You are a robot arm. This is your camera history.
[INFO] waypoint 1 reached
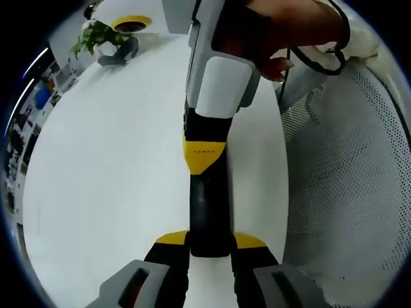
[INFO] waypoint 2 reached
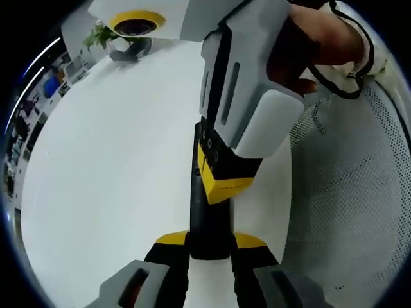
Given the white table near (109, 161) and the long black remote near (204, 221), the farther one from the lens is the white table.
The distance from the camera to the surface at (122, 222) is 0.129 metres.
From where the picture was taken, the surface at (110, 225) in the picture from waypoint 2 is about 0.125 metres away.
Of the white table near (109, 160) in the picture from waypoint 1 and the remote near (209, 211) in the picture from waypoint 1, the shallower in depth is the remote.
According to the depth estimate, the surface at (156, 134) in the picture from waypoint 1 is 0.174 metres from the camera.
